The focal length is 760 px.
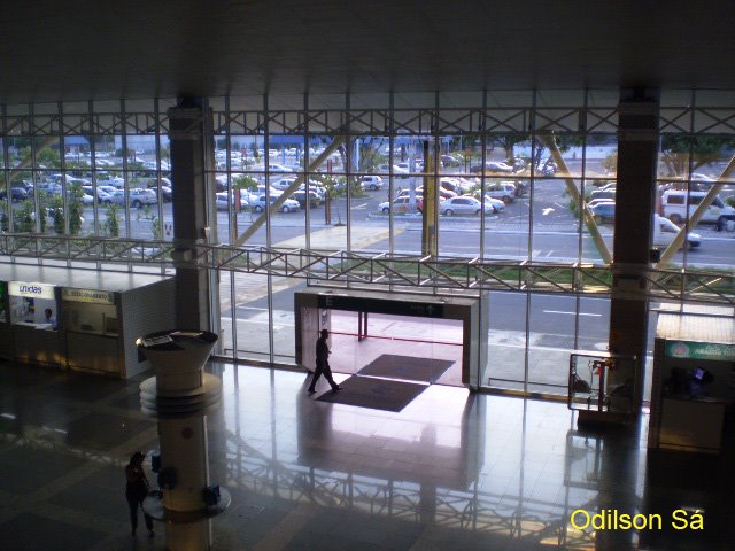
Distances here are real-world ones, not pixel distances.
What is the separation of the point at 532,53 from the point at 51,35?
6050 mm

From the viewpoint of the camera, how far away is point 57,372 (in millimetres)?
18750

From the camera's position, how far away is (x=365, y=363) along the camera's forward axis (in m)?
18.9

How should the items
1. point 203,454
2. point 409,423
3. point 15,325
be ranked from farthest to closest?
point 15,325, point 409,423, point 203,454

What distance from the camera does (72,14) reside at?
7785 millimetres

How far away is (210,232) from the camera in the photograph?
748 inches

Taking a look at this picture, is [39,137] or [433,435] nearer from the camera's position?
[433,435]

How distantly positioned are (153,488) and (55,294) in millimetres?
8464

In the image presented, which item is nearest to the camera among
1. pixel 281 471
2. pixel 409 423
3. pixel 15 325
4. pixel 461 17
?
pixel 461 17

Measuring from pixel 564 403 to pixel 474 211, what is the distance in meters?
4.56

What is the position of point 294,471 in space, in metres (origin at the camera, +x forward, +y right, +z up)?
(12.77, -1.22, -3.27)

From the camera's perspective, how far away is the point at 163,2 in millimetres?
7219

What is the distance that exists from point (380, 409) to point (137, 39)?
364 inches

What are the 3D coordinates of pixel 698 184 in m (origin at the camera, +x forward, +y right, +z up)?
(15.09, 6.54, 1.80)

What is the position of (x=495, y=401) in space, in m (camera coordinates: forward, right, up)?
(16.45, 2.75, -2.70)

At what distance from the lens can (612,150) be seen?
50.4 ft

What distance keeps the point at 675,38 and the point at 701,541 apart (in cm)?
664

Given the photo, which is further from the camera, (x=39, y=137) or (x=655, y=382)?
(x=39, y=137)

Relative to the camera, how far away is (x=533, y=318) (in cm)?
1762

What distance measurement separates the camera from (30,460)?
13.3 metres

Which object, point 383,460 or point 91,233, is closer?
point 383,460

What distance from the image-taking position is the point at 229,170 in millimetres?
18703

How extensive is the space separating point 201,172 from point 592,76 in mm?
9920
